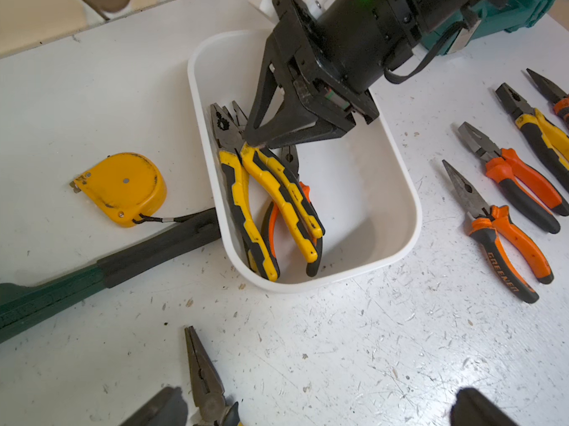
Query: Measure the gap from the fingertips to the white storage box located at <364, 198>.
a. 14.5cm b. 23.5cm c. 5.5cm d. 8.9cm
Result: b.
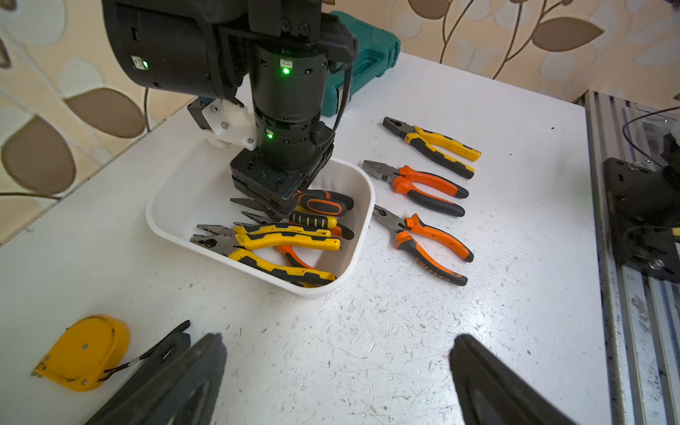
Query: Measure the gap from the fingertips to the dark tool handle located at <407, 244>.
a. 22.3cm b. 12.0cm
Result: a.
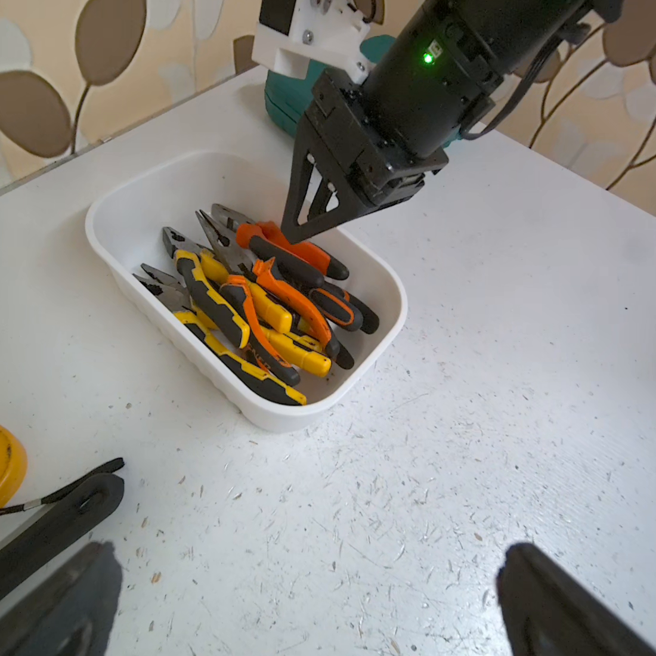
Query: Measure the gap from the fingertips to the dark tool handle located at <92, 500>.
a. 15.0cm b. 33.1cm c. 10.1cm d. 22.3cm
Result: d.
